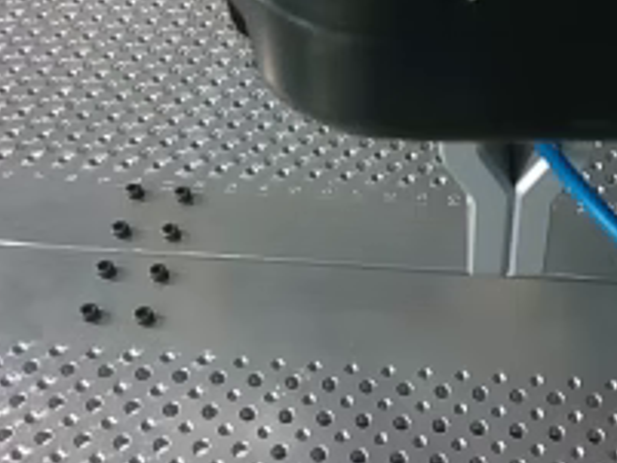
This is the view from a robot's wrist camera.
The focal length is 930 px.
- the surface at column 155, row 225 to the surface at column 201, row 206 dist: 0.029 metres
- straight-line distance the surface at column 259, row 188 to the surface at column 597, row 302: 0.219 metres
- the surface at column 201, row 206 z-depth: 0.585 metres
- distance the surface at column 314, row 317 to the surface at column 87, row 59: 0.278 metres
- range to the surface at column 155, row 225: 0.579 metres
